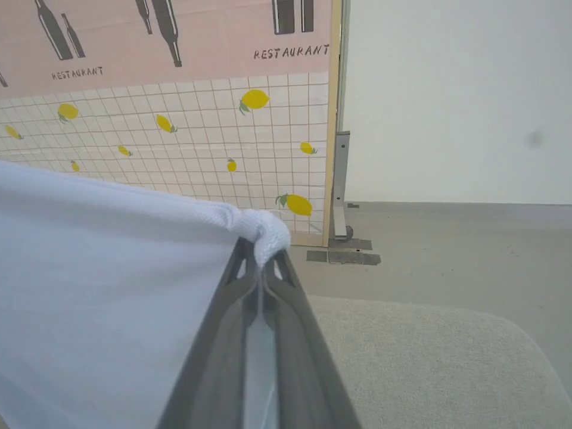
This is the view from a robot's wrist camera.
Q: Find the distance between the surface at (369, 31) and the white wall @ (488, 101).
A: 15.9 in
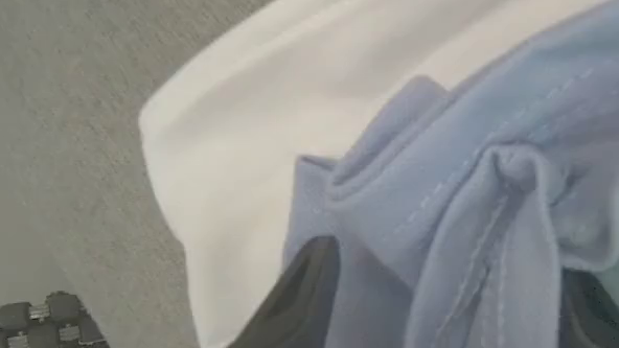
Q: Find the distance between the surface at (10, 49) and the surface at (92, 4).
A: 1.5 in
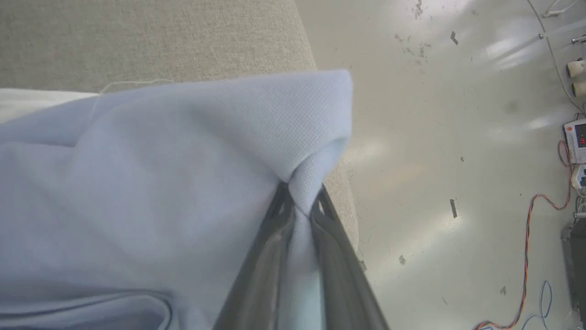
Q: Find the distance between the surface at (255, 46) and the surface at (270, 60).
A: 0.7 in
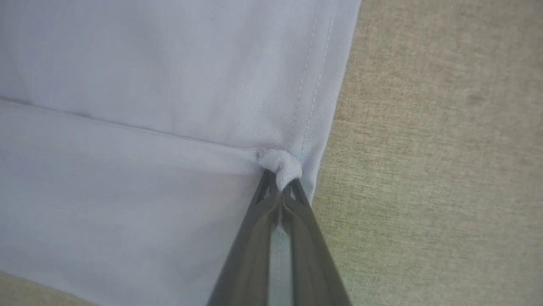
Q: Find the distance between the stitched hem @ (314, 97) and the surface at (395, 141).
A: 1.6 in
